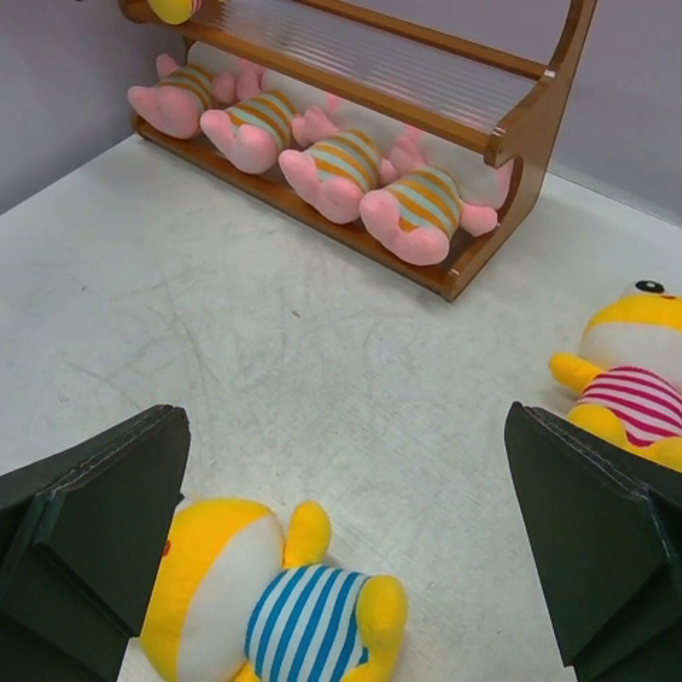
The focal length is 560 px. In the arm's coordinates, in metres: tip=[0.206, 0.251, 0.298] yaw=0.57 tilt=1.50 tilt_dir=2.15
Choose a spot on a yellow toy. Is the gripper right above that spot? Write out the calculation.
Yellow toy: at (246, 607)
Where the gripper would land: (365, 591)
Error right in the image ~ -0.072 m
Error up in the image ~ -0.007 m
Image right, in the arm's axes = (cos(yaw), sin(yaw)) = (cos(0.57), sin(0.57)) = (0.842, 0.540)
Image up, in the arm's axes = (-sin(yaw), cos(yaw)) = (-0.540, 0.842)
Move = error right * image right + error up * image up = -0.072 * (0.842, 0.540) + (-0.007) * (-0.540, 0.842) = (-0.057, -0.045) m
Target = tip + move = (0.206, 0.251) + (-0.057, -0.045) = (0.149, 0.206) m
Length of the move = sqrt((-0.057)**2 + (-0.045)**2) = 0.073 m
Lined up (within 0.02 m)? 0.073 >= 0.02, so no
